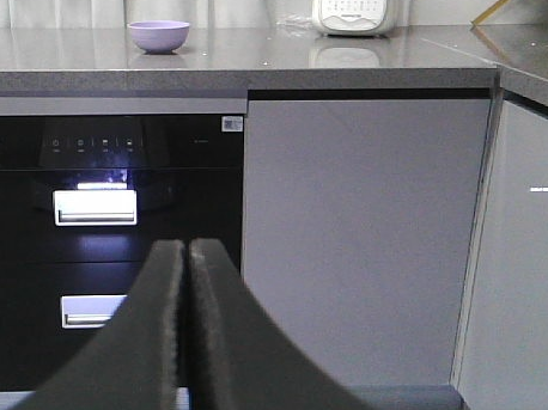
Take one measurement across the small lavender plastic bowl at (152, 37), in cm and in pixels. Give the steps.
True size ≈ 11.5 cm
Edges: (132, 37), (187, 37)
Size in the image = 187 - 132 = 55 px
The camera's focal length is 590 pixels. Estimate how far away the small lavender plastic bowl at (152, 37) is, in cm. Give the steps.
Distance = focal length × true size / size in the image = 590 × 11.5 / 55 = 123.4 cm
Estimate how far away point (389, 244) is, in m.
1.220
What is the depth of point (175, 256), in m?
0.107
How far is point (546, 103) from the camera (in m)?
0.962
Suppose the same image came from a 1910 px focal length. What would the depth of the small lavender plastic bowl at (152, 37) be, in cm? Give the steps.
Distance = focal length × true size / size in the image = 1910 × 11.5 / 55 = 399.4 cm
